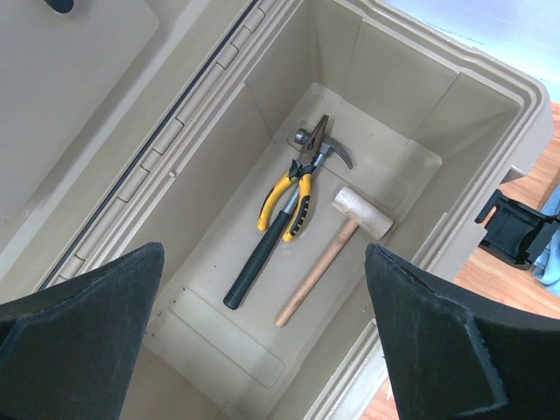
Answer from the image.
If the camera were centred on the handle located at (x=255, y=262) and should pan to centre the wooden mallet located at (x=362, y=214), which pan direction would be an error, right or left?
1) right
2) left
2
Which of the handle located at (x=255, y=262) or the wooden mallet located at (x=362, y=214) does not have the other one to its right, from the camera's view?
1) the handle
2) the wooden mallet
2
